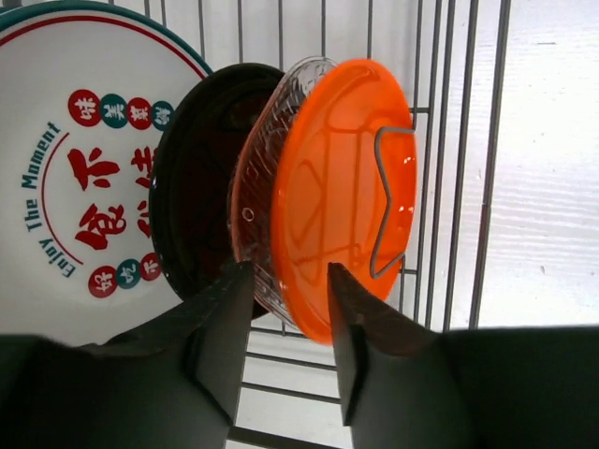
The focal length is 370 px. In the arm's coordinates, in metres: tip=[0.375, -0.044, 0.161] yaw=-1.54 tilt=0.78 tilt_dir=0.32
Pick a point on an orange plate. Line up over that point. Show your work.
Orange plate: pixel (329, 200)
Going straight down, the gripper lands at: (287, 269)
Gap right in the image ≈ 0.012 m
Gap up in the image ≈ 0.027 m
Image right, in the arm's axes = (cos(yaw), sin(yaw)) = (cos(-1.54), sin(-1.54)) = (0.031, -1.000)
Image up, in the arm's axes = (-sin(yaw), cos(yaw)) = (1.000, 0.031)
Move = gap right · image right + gap up · image up = 0.012 · (0.031, -1.000) + 0.027 · (1.000, 0.031) = (0.027, -0.011) m
Target = tip + move = (0.375, -0.044) + (0.027, -0.011) = (0.402, -0.055) m
Length of the move = √(0.027² + (-0.011)²) = 0.029 m
Already lined up (within 0.02 m)? 0.029 ≥ 0.02, so no
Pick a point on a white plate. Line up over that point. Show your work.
White plate: pixel (94, 77)
Going straight down, the gripper lands at: (287, 269)
Gap right in the image ≈ -0.109 m
Gap up in the image ≈ 0.088 m
Image right, in the arm's axes = (cos(yaw), sin(yaw)) = (cos(-1.54), sin(-1.54)) = (0.031, -1.000)
Image up, in the arm's axes = (-sin(yaw), cos(yaw)) = (1.000, 0.031)
Move = gap right · image right + gap up · image up = -0.109 · (0.031, -1.000) + 0.088 · (1.000, 0.031) = (0.085, 0.112) m
Target = tip + move = (0.375, -0.044) + (0.085, 0.112) = (0.460, 0.068) m
Length of the move = √(0.085² + 0.112²) = 0.141 m
Already lined up (within 0.02 m)? 0.141 ≥ 0.02, so no
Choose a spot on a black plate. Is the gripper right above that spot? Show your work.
Black plate: pixel (212, 121)
Going straight down, the gripper lands at: (287, 269)
Gap right in the image ≈ -0.049 m
Gap up in the image ≈ 0.066 m
Image right, in the arm's axes = (cos(yaw), sin(yaw)) = (cos(-1.54), sin(-1.54)) = (0.031, -1.000)
Image up, in the arm's axes = (-sin(yaw), cos(yaw)) = (1.000, 0.031)
Move = gap right · image right + gap up · image up = -0.049 · (0.031, -1.000) + 0.066 · (1.000, 0.031) = (0.064, 0.051) m
Target = tip + move = (0.375, -0.044) + (0.064, 0.051) = (0.439, 0.007) m
Length of the move = √(0.064² + 0.051²) = 0.082 m
Lined up (within 0.02 m)? 0.082 ≥ 0.02, so no
